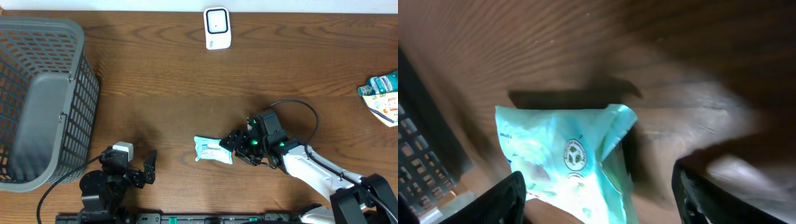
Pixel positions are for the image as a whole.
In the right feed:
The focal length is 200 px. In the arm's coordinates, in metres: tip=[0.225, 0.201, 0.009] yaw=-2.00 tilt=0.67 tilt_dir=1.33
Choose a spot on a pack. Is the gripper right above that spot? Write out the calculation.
Pack: pixel (566, 156)
Spot straight below the gripper: (594, 185)
Error right in the image ≈ -0.018 m
Error up in the image ≈ 0.010 m
Image right, in the arm's axes = (cos(yaw), sin(yaw)) = (cos(-2.00), sin(-2.00)) = (-0.416, -0.909)
Image up, in the arm's axes = (-sin(yaw), cos(yaw)) = (0.909, -0.416)
Move = error right × image right + error up × image up = -0.018 × (-0.416, -0.909) + 0.010 × (0.909, -0.416) = (0.017, 0.012) m
New position = tip + move = (0.225, 0.201) + (0.017, 0.012) = (0.242, 0.213) m
Distance to move = √(0.017² + 0.012²) = 0.021 m
Lined up (within 0.02 m)? 0.021 ≥ 0.02, so no
